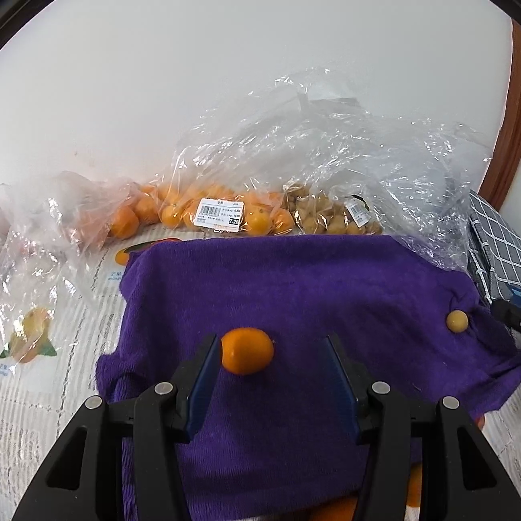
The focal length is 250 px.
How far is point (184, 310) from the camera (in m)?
0.195
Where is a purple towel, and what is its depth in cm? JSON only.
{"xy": [272, 449], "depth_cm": 12.5}
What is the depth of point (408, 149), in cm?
23.3
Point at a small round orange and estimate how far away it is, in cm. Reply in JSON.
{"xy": [247, 347], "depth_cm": 15.1}
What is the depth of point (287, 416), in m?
0.142
